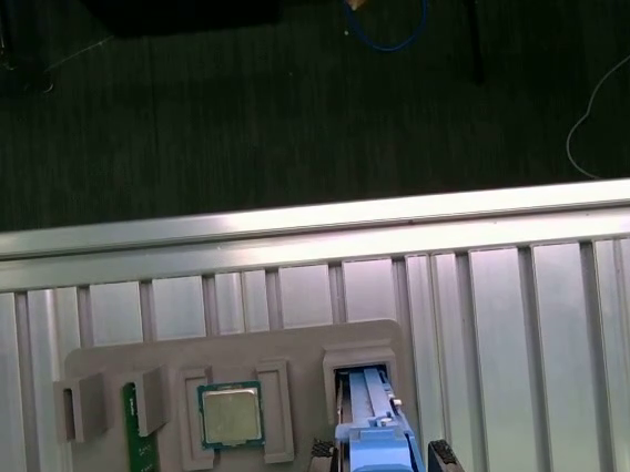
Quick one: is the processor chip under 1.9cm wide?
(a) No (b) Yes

a

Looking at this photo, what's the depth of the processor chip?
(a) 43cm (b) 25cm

b

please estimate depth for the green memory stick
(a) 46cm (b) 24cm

b

